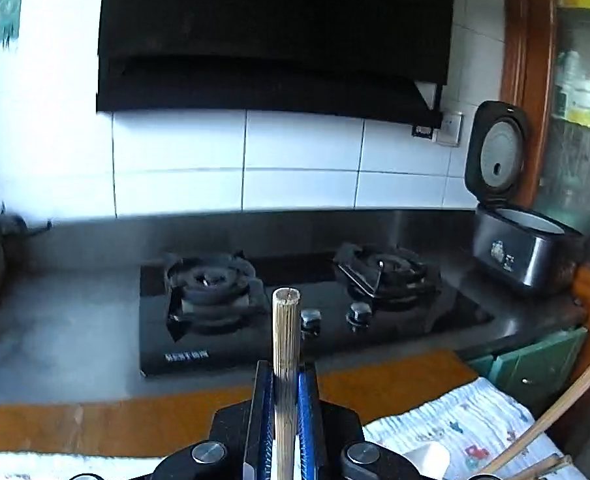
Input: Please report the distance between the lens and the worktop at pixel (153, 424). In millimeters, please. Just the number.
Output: 477
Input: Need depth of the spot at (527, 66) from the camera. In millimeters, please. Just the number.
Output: 1083
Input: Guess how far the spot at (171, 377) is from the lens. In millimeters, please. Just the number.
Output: 589
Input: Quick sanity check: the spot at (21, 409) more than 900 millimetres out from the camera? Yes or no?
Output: No
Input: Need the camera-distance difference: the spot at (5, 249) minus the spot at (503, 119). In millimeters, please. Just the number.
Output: -189
